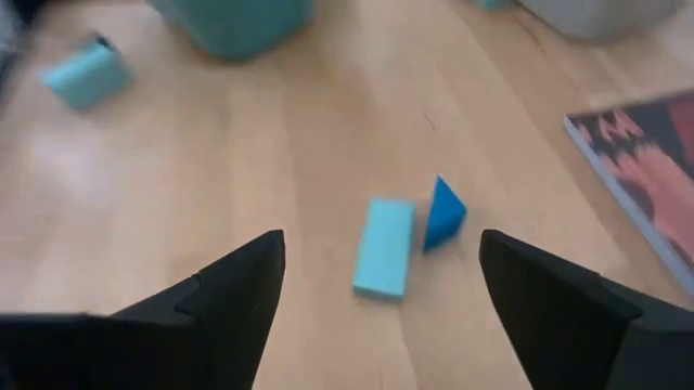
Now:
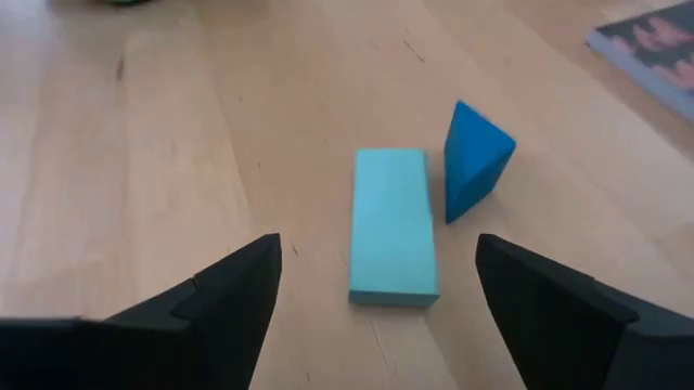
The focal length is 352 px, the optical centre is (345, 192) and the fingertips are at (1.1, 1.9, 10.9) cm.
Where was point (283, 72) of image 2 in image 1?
[334, 129]
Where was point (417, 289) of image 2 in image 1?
[392, 291]
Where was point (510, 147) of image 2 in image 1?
[461, 213]
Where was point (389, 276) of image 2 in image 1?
[375, 282]
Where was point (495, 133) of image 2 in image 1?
[455, 202]
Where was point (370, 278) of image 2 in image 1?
[365, 280]
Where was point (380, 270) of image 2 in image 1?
[370, 277]
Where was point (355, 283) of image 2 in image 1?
[356, 281]
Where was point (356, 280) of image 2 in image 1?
[357, 280]
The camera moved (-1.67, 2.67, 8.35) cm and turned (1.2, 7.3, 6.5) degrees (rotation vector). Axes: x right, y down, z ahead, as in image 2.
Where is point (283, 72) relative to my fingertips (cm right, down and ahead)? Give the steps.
In image 1: (334, 129)
Lens distortion: small
Corrected for the turn = (334, 129) rotated by (-1.2, -7.3, -6.5) degrees = (282, 140)
Shift in y = 140 - 72 = 68 px
Pixels from centre = 140 - 192 = -52 px
Depth = (focal length * move down - pixels from centre * move ahead) / shift = (352 * 2.67 - (-52) * 8.35) / 68 = (939.84 - (-434.2)) / 68 = 1374.04 / 68 = 20.2 cm
Right of the camera = (x - centre x) * depth / focal length = (283 - 345) * 20.2 / 352 = -3.6 cm
Down from the camera = (y - centre y) * depth / focal length = (72 - 192) * 20.2 / 352 = -6.9 cm
From the fingertips = (right, down, depth) - fingertips = (-3.6, -6.9, 20.2) - (1.1, 1.9, 10.9) = (-4.7, -8.8, 9.3) cm
Between the fingers? no
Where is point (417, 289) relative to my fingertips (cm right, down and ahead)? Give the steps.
In image 1: (392, 291)
Lens distortion: small
Corrected for the turn = (392, 291) rotated by (-1.2, -7.3, -6.5) degrees = (358, 294)
Shift in x = 358 - 417 = -59 px
Pixels from centre = 358 - 345 = 13 px
Depth = (focal length * move right - pixels from centre * move ahead) / shift = (352 * (-1.67) - 13 * 8.35) / (-59) = (-587.84 - 108.55) / (-59) = -696.39 / (-59) = 11.8 cm
Right of the camera = (x - centre x) * depth / focal length = (417 - 345) * 11.8 / 352 = 2.4 cm
Down from the camera = (y - centre y) * depth / focal length = (289 - 192) * 11.8 / 352 = 3.3 cm
From the fingertips = (right, down, depth) - fingertips = (2.4, 3.3, 11.8) - (1.1, 1.9, 10.9) = (1.3, 1.4, 0.9) cm
Between the fingers? maybe
